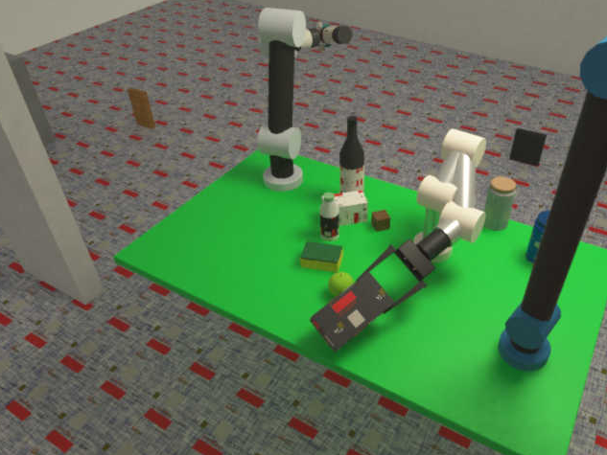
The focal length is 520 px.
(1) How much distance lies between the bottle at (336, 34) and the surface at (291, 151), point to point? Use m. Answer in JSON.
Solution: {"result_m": 0.48}
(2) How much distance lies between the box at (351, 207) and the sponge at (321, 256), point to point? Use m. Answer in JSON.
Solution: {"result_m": 0.21}
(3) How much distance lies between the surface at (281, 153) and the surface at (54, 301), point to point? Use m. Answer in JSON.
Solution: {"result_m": 1.41}
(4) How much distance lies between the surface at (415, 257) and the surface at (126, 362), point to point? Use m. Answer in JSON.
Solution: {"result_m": 1.39}
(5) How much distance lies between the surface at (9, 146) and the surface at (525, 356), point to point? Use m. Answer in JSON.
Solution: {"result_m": 1.79}
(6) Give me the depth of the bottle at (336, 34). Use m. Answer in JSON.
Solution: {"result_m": 1.83}
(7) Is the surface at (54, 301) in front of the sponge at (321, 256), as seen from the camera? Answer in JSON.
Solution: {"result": false}
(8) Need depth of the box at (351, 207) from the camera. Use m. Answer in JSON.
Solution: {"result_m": 1.56}
